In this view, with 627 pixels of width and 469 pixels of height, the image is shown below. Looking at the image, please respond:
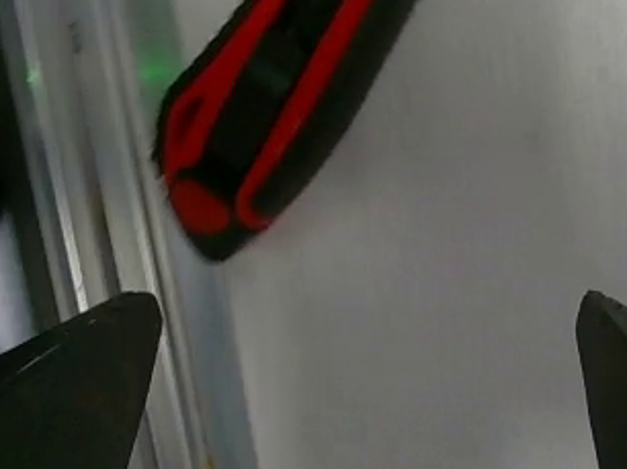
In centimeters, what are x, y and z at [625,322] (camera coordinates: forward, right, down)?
(12.3, 5.0, 1.4)

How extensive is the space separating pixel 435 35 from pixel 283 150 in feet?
0.142

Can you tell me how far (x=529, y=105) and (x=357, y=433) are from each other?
0.095 metres

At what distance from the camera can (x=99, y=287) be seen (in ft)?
0.788

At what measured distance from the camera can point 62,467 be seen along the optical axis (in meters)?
0.114

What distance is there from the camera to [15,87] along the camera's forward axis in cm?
23.4

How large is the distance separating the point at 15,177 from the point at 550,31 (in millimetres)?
154

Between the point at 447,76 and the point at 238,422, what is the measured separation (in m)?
0.113

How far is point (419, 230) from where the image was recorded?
7.54 inches

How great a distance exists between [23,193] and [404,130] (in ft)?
0.379

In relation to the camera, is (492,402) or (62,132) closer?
(492,402)

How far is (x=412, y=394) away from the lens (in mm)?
200

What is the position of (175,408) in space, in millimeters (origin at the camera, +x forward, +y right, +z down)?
(239, -39, 51)

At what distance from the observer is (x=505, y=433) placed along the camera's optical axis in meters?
0.191

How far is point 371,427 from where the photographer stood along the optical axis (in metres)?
0.207

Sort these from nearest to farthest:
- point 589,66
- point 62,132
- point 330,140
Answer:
point 589,66 → point 330,140 → point 62,132

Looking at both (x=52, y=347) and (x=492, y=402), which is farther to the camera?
(x=492, y=402)

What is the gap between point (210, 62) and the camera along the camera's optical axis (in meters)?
0.189

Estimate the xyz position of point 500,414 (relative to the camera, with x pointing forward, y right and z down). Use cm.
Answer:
(19.0, 4.5, 4.3)

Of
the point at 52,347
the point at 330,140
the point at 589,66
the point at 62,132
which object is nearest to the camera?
the point at 52,347

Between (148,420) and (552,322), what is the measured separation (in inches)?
4.95

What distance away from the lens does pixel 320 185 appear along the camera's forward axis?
0.201 metres

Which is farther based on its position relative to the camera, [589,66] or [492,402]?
[492,402]
